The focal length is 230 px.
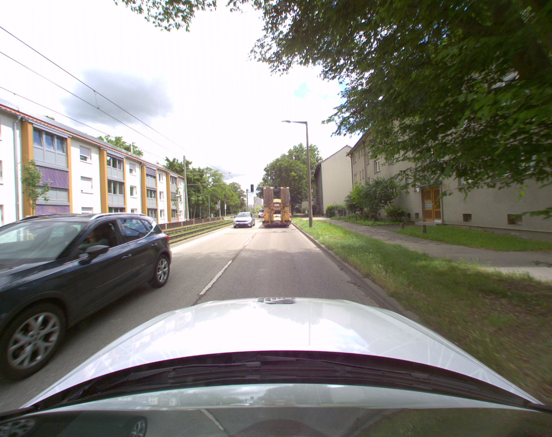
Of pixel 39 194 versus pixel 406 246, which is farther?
pixel 39 194

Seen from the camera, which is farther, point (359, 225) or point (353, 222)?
point (353, 222)

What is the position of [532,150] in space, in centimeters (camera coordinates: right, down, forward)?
(311, -82, 282)

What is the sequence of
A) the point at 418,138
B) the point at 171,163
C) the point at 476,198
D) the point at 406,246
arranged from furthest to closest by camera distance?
the point at 171,163
the point at 476,198
the point at 406,246
the point at 418,138

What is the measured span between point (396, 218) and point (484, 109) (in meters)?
15.7

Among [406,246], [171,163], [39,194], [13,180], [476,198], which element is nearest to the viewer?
[406,246]

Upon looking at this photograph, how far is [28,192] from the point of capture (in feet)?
42.8

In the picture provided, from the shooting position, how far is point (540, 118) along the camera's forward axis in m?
2.07

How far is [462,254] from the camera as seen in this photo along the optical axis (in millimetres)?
6420

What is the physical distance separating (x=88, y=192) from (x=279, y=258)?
71.5ft

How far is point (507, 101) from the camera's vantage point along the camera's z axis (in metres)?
2.00

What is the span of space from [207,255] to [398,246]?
20.8ft

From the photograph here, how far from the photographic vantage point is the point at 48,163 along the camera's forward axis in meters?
16.5

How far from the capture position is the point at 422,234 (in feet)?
33.3

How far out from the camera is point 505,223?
29.6 feet

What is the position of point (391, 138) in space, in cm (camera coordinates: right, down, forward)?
(213, -145, 424)

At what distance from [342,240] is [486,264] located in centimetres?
442

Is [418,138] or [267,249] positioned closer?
[418,138]

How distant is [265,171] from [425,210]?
39.7m

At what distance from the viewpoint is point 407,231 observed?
444 inches

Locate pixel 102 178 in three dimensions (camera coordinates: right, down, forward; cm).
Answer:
(-1641, -370, 2172)

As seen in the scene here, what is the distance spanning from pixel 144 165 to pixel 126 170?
124 inches

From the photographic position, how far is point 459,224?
11.7m
